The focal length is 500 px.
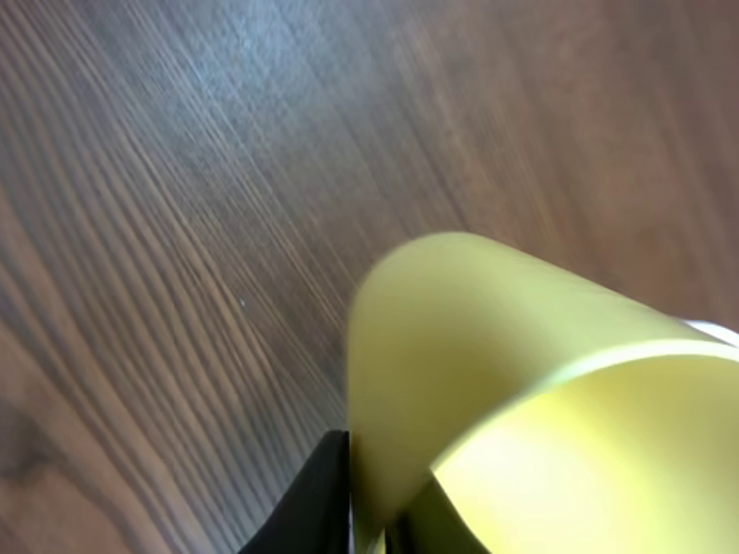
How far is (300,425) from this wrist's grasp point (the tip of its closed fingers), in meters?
0.169

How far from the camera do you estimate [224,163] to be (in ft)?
0.735

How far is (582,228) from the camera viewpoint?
258mm

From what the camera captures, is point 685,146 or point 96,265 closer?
point 96,265

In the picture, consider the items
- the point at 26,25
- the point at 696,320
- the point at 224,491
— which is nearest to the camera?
the point at 26,25

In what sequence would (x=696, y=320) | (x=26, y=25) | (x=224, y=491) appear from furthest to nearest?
(x=696, y=320) → (x=224, y=491) → (x=26, y=25)

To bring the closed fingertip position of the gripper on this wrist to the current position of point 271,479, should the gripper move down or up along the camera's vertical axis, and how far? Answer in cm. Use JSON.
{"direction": "down", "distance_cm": 7.1}

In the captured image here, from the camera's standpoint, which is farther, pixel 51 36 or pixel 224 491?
pixel 224 491

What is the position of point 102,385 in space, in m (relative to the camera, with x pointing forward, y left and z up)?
(0.236, 0.126, -0.051)

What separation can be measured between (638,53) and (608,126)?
38mm

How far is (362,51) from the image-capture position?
0.225 meters

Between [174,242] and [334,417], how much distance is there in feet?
0.385

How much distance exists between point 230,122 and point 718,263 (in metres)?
0.269

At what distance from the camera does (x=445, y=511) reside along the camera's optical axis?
0.208 feet

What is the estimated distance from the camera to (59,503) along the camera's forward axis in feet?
0.800

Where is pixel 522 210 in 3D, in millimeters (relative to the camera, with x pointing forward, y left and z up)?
(251, -77, 34)

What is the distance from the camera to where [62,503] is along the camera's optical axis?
244 millimetres

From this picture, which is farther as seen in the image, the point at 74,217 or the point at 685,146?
the point at 685,146

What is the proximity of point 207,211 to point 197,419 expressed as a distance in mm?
102

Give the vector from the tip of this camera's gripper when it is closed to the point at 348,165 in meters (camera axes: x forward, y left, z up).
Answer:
(0.138, 0.009, 0.086)

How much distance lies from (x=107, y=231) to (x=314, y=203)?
0.093m

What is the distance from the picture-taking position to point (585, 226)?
0.258 meters

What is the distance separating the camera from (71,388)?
0.234 metres

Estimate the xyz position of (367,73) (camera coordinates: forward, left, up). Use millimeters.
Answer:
(227, 1, 93)

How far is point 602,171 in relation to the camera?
25.3 cm

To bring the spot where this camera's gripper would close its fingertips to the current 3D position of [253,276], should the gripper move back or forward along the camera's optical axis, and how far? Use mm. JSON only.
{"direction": "forward", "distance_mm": 141}
